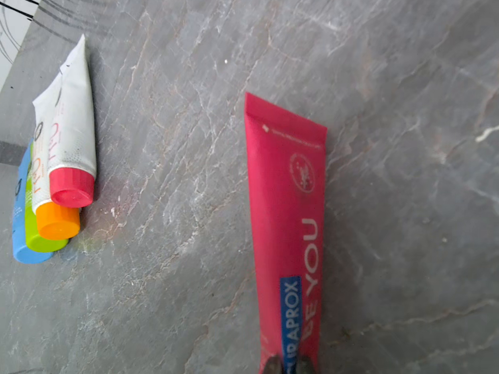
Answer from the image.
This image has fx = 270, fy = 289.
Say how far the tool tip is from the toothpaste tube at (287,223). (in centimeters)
roughly 4.8 centimeters
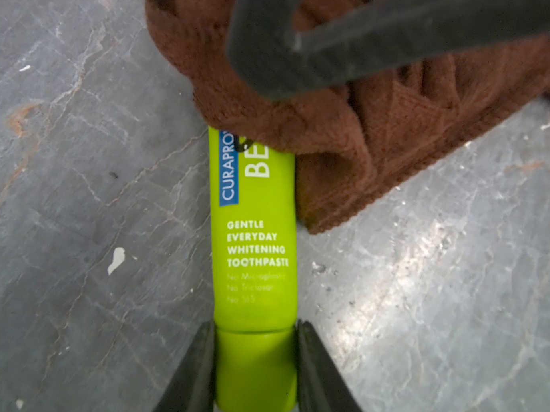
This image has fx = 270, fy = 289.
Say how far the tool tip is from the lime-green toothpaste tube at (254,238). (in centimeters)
roughly 3.3 centimeters
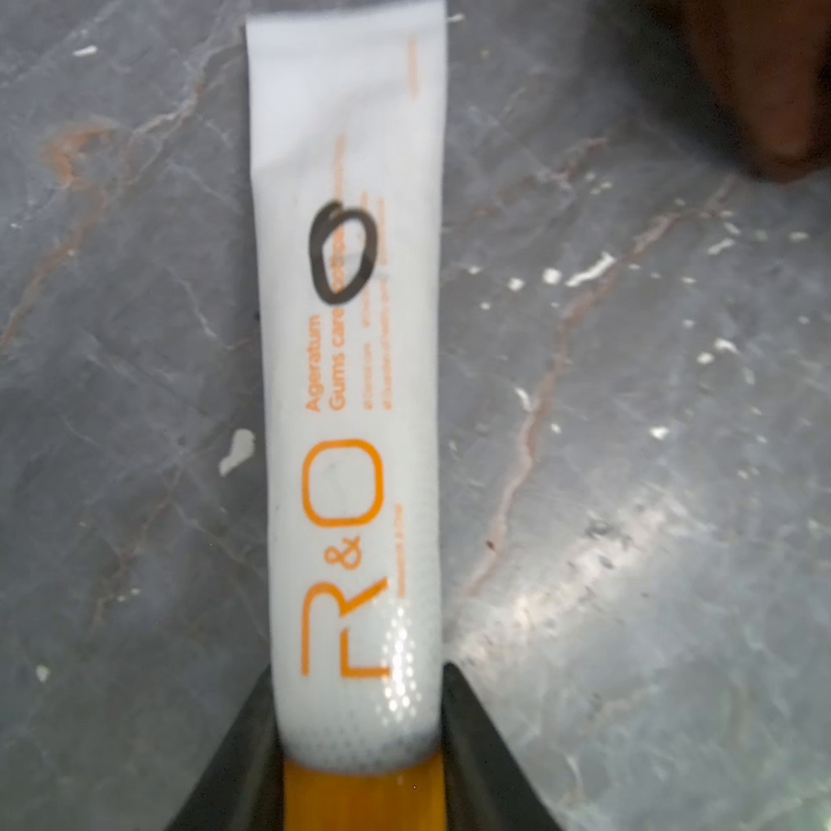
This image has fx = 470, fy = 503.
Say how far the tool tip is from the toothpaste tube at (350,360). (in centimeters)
roughly 6.1 centimeters
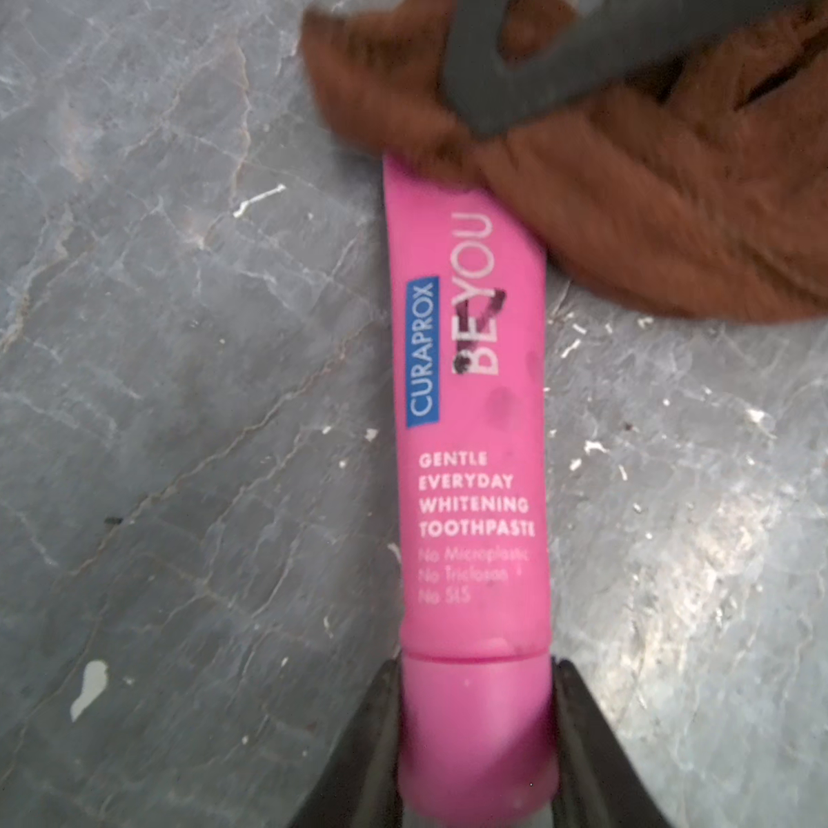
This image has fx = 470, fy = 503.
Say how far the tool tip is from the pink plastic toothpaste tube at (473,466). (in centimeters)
roughly 4.3 centimeters
